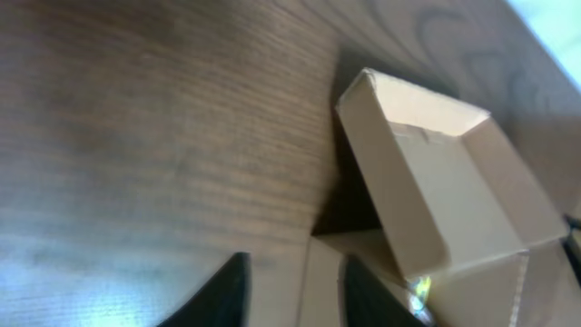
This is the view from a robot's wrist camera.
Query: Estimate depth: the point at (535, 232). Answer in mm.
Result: 280 millimeters.
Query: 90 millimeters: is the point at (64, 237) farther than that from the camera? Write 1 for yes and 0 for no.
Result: 1
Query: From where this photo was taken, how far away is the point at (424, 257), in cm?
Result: 17.1 centimeters.
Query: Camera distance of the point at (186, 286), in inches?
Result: 7.8 inches.
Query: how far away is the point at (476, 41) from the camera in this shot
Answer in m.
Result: 0.369 meters.
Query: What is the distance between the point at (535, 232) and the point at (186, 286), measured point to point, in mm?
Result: 316 millimeters.
